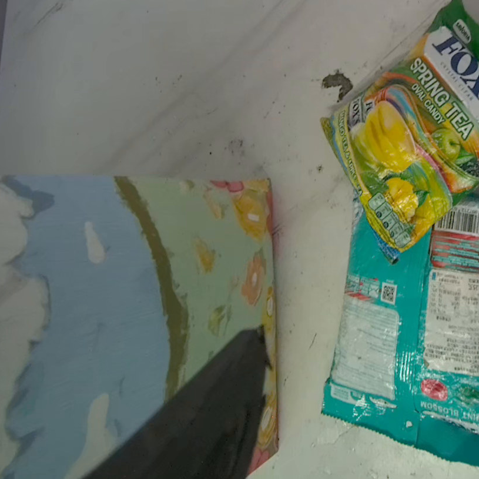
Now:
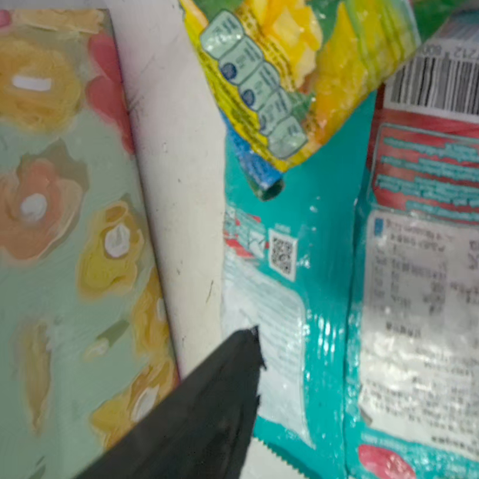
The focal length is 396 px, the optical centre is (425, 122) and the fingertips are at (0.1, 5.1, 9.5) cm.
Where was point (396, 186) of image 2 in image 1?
[440, 259]
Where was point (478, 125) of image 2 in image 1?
[470, 235]
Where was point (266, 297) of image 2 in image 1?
[377, 316]
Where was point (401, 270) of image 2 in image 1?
[442, 293]
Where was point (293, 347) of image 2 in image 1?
[391, 337]
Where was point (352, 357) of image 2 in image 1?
[421, 335]
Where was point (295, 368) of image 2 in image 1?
[392, 348]
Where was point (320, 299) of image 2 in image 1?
[406, 310]
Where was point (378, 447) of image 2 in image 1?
[430, 379]
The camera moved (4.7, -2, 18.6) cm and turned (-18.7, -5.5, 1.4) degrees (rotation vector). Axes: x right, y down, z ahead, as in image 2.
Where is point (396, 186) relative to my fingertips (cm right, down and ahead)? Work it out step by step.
Same point in image 1: (440, 259)
Lens distortion: small
Corrected for the turn = (440, 259) rotated by (18.7, 5.5, -1.4) degrees = (478, 124)
Shift in x = 478 − 396 = 82 px
Pixels from centre = 478 − 425 = 53 px
Depth = (focal length × move right − pixels from centre × move ahead) ÷ shift = (396 × 4.7 − 53 × 18.6) ÷ 82 = (1861.2 − 985.8) ÷ 82 = 875.4 ÷ 82 = 10.7 cm
Right of the camera = (x − centre x) × depth ÷ focal length = (396 − 425) × 10.7 ÷ 396 = -0.8 cm
Down from the camera = (y − centre y) × depth ÷ focal length = (186 − 122) × 10.7 ÷ 396 = 1.7 cm
Offset = (right, down, depth) − fingertips = (-0.8, 1.7, 10.7) − (0.1, 5.1, 9.5) = (-0.9, -3.4, 1.2) cm
Is that point where the fingertips would close? no
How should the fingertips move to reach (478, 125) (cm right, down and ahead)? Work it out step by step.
Same point in image 1: (470, 235)
Lens distortion: small, but non-square pixels can throw off triangulation
Depth by eye ≈ 9.6 cm
Right of the camera = (x − centre x) × depth ÷ focal length = (478 − 425) × 9.6 ÷ 396 = 1.3 cm
Down from the camera = (y − centre y) × depth ÷ focal length = (125 − 122) × 9.6 ÷ 396 = 0.1 cm
Offset = (right, down, depth) − fingertips = (1.3, 0.1, 9.6) − (0.1, 5.1, 9.5) = (1.2, -5.0, 0.1) cm
Is that point where the fingertips would close? no
